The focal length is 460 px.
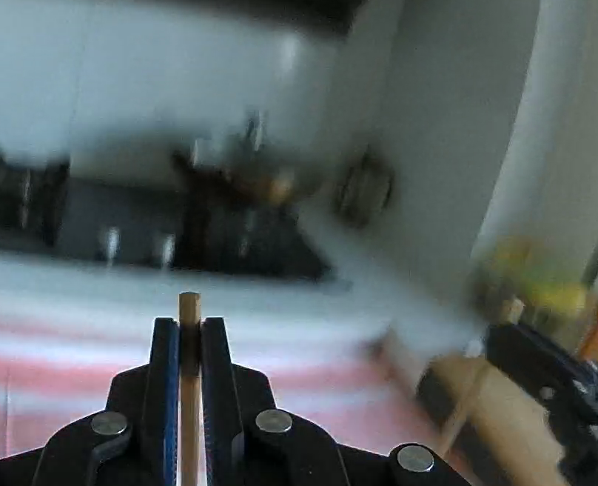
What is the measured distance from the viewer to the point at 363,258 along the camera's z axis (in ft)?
3.245

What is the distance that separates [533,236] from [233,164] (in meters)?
0.671

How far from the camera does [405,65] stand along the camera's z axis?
3.697 feet

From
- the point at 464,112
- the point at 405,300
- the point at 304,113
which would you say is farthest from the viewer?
the point at 304,113

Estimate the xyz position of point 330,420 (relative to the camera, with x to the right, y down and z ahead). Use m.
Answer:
(0.050, 0.229, 0.569)

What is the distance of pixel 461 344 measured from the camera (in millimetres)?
749

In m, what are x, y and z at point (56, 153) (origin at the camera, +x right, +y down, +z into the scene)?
(-0.568, -0.212, 0.958)

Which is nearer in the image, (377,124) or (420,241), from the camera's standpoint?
(420,241)

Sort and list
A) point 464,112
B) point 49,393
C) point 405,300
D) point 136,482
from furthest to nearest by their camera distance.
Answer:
point 464,112 > point 405,300 > point 49,393 > point 136,482

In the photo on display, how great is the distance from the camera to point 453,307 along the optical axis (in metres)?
0.886

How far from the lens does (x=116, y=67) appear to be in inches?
36.82

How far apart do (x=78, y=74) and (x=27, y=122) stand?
0.170 metres

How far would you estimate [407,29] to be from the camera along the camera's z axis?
1115mm

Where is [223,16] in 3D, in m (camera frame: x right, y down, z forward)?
(-0.159, -0.536, 0.983)

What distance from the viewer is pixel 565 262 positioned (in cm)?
85.7

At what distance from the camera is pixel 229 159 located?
0.736m

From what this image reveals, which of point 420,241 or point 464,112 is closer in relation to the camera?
point 464,112

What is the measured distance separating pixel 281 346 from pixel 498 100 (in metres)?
0.643

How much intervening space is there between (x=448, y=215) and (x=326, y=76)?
482mm

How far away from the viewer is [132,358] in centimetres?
53.3

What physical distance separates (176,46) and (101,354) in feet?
2.482

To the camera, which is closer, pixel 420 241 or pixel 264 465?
pixel 264 465

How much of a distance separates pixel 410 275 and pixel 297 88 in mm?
541
